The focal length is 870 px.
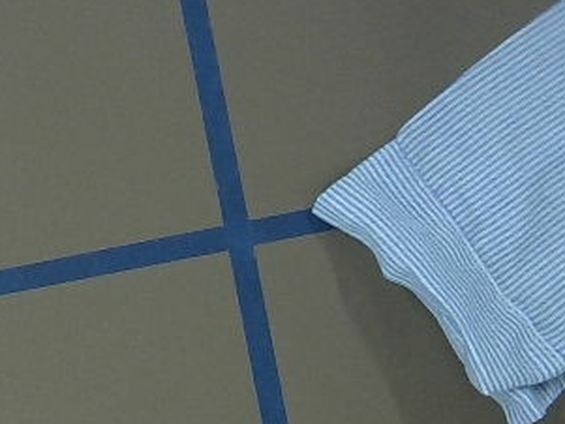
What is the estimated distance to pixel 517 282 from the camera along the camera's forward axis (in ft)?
1.133

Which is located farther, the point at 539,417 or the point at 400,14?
the point at 400,14

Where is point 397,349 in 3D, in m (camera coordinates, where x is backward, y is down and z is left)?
(-0.345, 0.054, -0.044)

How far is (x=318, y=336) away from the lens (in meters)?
0.343

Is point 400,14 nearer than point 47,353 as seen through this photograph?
No

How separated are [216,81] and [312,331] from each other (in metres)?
0.104

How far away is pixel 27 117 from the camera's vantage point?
34.2 cm

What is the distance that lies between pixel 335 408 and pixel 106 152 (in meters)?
0.135

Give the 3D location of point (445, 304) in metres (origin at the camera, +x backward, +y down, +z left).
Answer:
(-0.334, 0.035, -0.060)

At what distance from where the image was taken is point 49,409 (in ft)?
1.090

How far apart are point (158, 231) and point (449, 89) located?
124 mm

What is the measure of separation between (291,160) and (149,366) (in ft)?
0.322

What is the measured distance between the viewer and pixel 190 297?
34.0 centimetres

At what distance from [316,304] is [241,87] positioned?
9.0 cm

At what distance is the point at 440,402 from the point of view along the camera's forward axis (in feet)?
1.129

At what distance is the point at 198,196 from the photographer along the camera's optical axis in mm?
344

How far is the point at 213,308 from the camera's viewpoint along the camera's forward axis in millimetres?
341

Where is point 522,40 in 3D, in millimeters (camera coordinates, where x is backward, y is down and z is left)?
(-358, -64, -90)

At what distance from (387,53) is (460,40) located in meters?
0.028

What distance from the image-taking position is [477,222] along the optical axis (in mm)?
346
